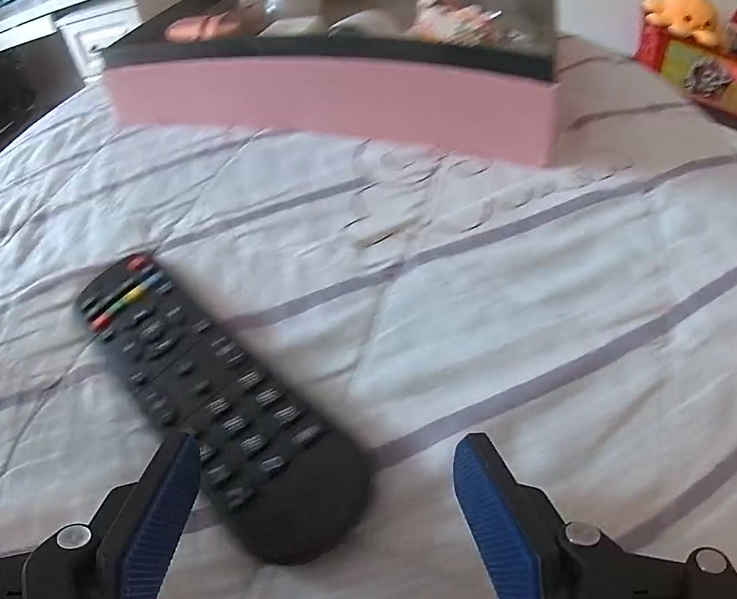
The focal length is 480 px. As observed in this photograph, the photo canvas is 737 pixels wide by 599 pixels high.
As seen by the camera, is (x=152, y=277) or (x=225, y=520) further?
(x=152, y=277)

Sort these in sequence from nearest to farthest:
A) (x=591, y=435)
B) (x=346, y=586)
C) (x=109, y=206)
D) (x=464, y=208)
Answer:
(x=346, y=586)
(x=591, y=435)
(x=464, y=208)
(x=109, y=206)

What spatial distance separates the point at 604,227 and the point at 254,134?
19.3 cm

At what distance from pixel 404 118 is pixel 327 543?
0.198 meters

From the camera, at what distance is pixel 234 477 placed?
124 millimetres

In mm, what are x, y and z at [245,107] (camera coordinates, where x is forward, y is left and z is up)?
(259, 70, 113)

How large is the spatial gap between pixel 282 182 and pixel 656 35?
1.101 metres

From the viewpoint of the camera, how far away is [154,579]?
0.074 metres

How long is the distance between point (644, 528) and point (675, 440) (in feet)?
0.108

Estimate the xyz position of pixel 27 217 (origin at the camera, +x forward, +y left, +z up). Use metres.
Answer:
(0.235, 0.203, 0.052)

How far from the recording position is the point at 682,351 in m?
0.152

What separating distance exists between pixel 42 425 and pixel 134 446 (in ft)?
0.148

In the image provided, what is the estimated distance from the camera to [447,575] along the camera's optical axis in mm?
113

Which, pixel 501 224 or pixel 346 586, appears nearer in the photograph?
pixel 346 586

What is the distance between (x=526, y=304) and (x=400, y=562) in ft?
0.329

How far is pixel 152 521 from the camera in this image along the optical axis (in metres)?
0.078

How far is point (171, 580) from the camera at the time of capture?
0.371 feet

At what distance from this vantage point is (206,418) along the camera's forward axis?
0.449 ft

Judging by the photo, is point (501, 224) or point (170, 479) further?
point (501, 224)

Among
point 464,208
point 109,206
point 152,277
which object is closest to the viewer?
point 152,277

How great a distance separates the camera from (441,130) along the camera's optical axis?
0.758ft

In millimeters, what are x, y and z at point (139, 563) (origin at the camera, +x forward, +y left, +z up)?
(69, 39, -46)

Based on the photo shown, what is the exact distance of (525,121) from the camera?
0.211m
